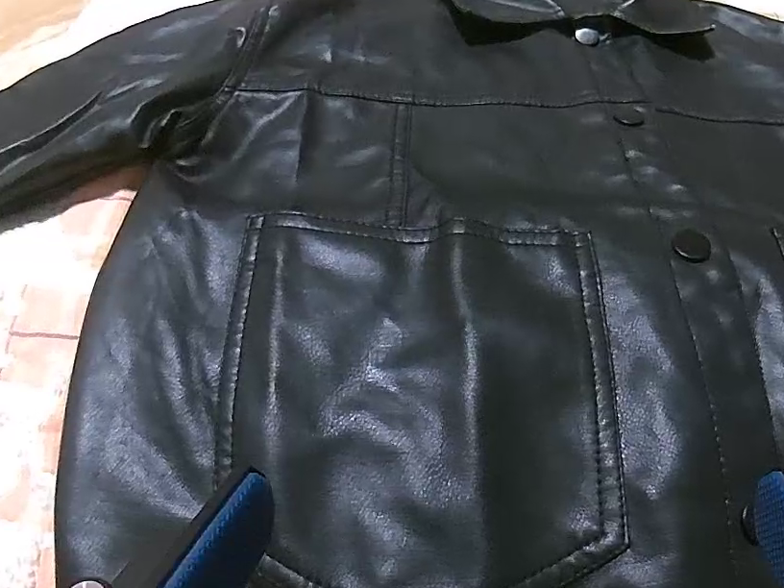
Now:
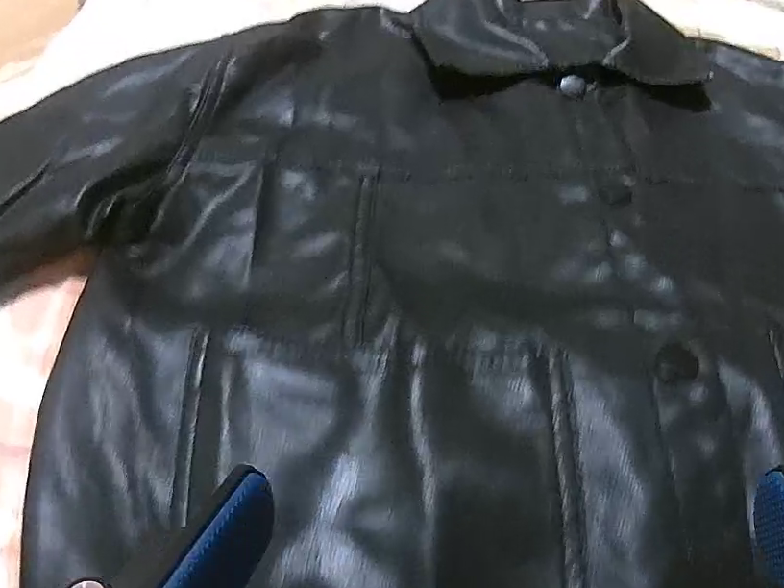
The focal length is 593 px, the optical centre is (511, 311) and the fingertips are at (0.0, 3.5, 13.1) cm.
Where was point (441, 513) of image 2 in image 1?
[482, 364]
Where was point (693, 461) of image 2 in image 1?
[711, 330]
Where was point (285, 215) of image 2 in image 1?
[328, 132]
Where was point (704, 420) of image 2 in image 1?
[720, 294]
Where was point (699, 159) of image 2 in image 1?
[707, 98]
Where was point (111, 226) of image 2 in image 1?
[166, 137]
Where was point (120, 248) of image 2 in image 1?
[172, 160]
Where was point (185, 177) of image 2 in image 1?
[234, 101]
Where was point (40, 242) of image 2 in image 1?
[95, 155]
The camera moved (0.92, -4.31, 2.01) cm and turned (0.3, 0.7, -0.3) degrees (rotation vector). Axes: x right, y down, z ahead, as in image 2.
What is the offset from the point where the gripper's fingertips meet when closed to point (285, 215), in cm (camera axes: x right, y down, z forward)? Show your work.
In image 1: (328, 132)
Lens distortion: too large to triangulate
Estimated depth ≈ 24.8 cm
Right of the camera ≈ -10.1 cm
Down from the camera ≈ -4.3 cm
From the fingertips = (right, down, depth) − fingertips = (-10.1, -4.3, 24.8) − (0.0, 3.5, 13.1) = (-10.1, -7.8, 11.7) cm
Would the fingertips close on that exact spot? no
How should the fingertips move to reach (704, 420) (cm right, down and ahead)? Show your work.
In image 1: (720, 294)
Lens distortion: small
Without the rotation = (720, 294) rotated by (-0.3, -0.7, 0.3) degrees = (712, 298)
Parallax in y = 298 − 420 = -122 px
Pixels from centre = 298 − 311 = -13 px
Depth = (focal length × move down − pixels from centre × move ahead) ÷ parallax = (593 × (-4.31) − (-13) × 2.01) ÷ (-122) = (-2555.83 − (-26.13)) ÷ (-122) = -2529.7 ÷ (-122) = 20.7 cm
Right of the camera ≈ 7.1 cm
Down from the camera ≈ 4.0 cm
From the fingertips = (right, down, depth) − fingertips = (7.1, 4.0, 20.7) − (0.0, 3.5, 13.1) = (7.1, 0.5, 7.6) cm
Would the fingertips close on that exact spot? no
